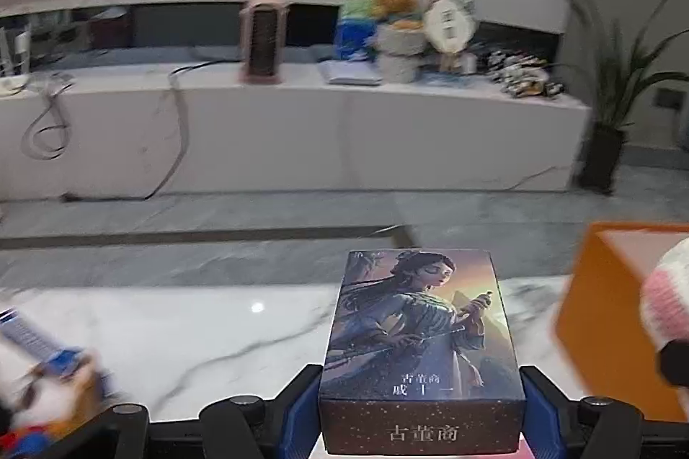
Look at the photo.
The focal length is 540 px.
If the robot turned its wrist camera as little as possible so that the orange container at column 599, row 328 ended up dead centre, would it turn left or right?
right
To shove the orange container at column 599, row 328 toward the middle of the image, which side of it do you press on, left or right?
right
